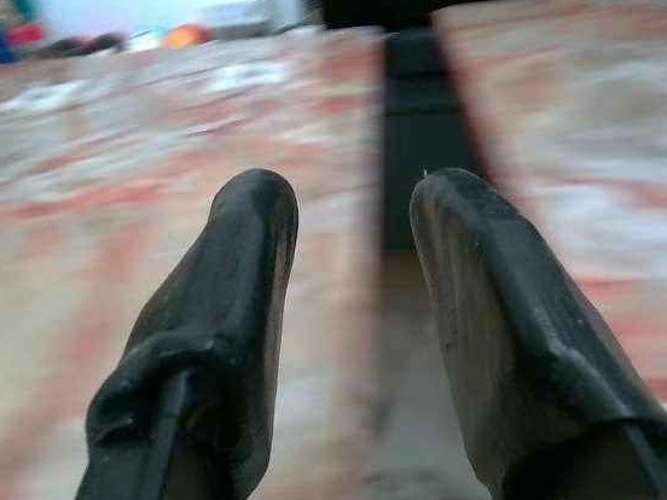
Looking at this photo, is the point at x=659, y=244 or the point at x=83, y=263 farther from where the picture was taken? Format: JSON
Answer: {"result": "point at x=83, y=263"}
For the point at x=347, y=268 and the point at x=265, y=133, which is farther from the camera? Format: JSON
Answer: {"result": "point at x=265, y=133"}
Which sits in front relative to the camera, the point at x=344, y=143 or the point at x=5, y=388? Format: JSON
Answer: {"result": "point at x=5, y=388"}
